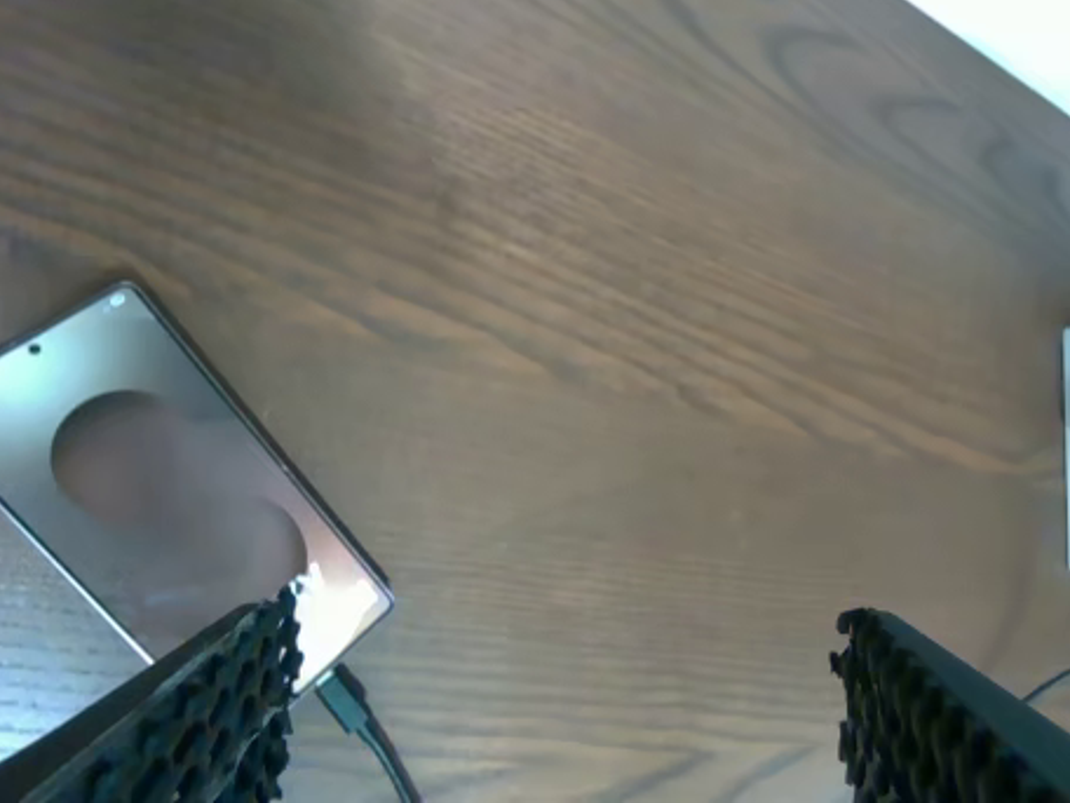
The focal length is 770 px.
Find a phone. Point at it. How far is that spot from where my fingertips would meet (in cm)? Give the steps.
Where the fingertips would meet: pixel (580, 651), depth ≈ 9.5 cm
Phone: pixel (120, 454), depth ≈ 27.2 cm
Forward = object depth − fingertip depth = 27.2 − 9.5 = 17.7 cm
Right of the fingertips ≈ -16.7 cm
Down from the fingertips ≈ -0.8 cm
Total distance = √(forward² + right² + down²) = √(17.7² + (-16.7)² + (-0.8)²) = 24.3 cm
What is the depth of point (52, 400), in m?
0.262
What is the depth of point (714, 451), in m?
0.431
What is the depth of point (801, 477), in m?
0.465
